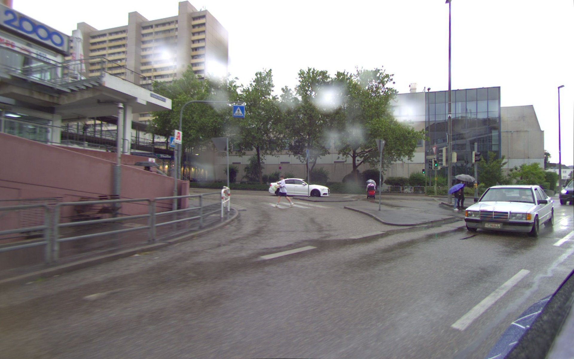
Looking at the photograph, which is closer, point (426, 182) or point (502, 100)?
point (426, 182)

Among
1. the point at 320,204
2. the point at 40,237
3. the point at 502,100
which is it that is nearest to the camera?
the point at 40,237

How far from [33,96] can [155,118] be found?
31.6 m

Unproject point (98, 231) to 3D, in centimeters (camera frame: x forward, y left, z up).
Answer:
(797, 496, -142)

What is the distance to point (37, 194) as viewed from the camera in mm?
7965

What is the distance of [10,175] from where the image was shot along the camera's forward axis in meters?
7.40

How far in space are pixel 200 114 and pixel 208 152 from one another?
959 centimetres

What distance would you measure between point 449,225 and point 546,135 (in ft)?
189

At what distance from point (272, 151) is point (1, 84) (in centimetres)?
3457

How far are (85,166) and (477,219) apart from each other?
11.9 metres

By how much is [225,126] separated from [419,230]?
33086 mm

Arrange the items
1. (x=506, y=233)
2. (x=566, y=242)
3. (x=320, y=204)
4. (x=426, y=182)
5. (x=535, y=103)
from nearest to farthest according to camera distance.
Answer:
(x=566, y=242) → (x=506, y=233) → (x=320, y=204) → (x=426, y=182) → (x=535, y=103)

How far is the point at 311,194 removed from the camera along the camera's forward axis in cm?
2275

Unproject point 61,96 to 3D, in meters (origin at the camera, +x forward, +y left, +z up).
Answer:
(12.75, 9.51, 3.29)

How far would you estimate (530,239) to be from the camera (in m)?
7.46

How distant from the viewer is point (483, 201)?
9.41 m

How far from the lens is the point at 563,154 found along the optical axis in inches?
1340

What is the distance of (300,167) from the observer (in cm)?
5176

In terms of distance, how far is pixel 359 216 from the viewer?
1216 cm

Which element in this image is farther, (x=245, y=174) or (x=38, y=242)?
(x=245, y=174)

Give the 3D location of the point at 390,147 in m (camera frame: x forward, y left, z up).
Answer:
(33.17, -11.99, 3.07)

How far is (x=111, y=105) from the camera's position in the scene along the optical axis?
53.9ft

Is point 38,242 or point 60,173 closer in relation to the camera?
point 38,242
